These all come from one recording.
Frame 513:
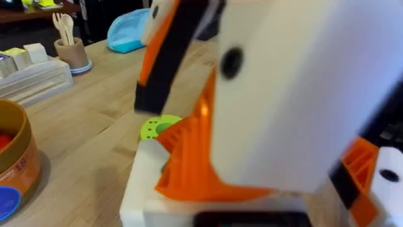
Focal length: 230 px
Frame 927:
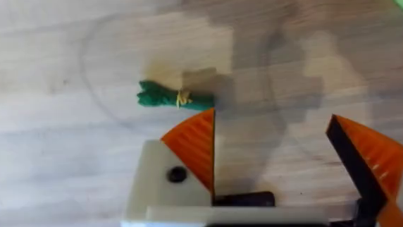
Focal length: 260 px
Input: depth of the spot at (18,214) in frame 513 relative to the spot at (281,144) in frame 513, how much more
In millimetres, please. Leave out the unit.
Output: 205
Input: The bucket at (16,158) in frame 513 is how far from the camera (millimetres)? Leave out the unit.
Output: 246
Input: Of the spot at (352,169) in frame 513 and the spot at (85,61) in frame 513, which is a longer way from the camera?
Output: spot at (85,61) in frame 513
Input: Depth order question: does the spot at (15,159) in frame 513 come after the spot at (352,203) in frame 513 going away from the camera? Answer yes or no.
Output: Yes
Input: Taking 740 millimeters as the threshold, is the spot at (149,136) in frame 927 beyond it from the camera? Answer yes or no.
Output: No
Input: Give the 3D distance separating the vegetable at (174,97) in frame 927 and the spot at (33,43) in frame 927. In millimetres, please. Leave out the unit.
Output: 195
